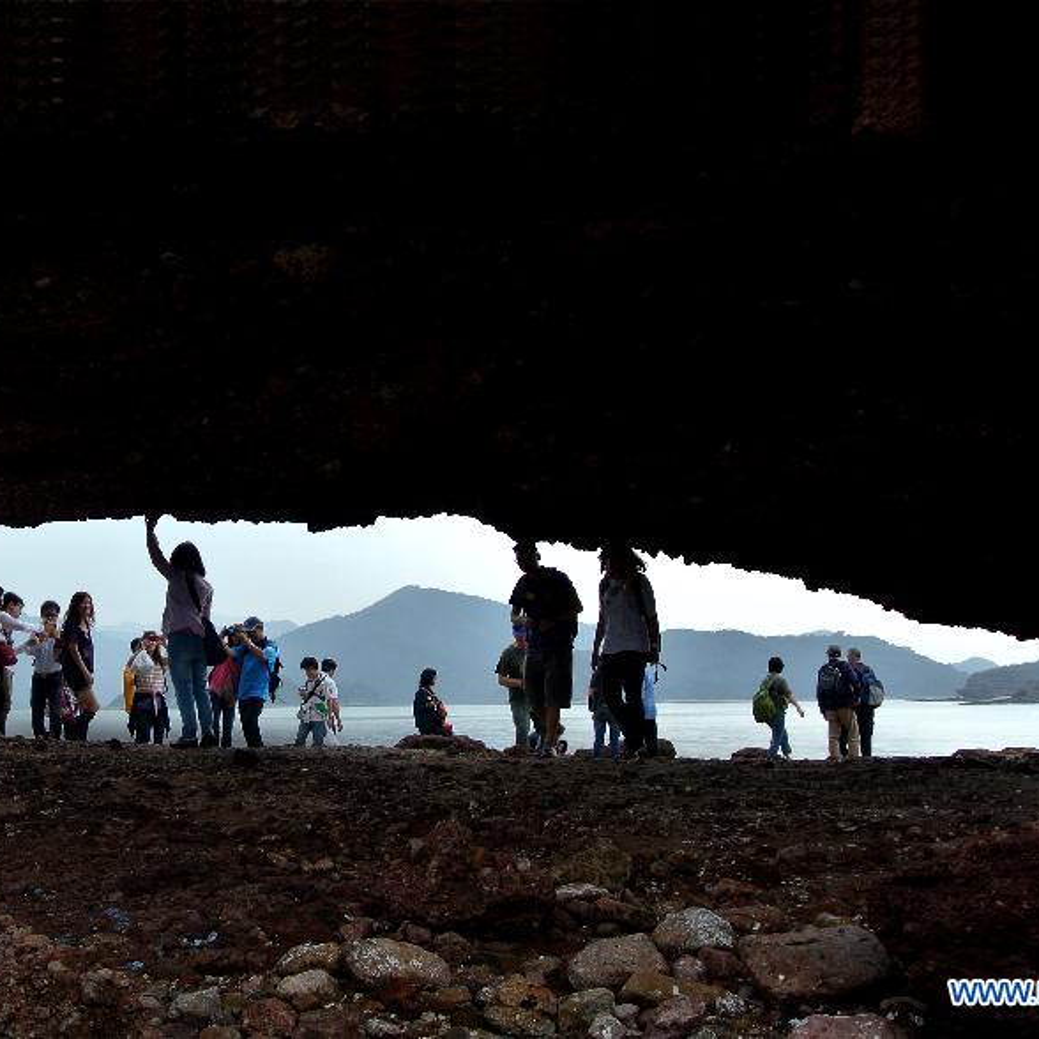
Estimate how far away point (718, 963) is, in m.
3.40
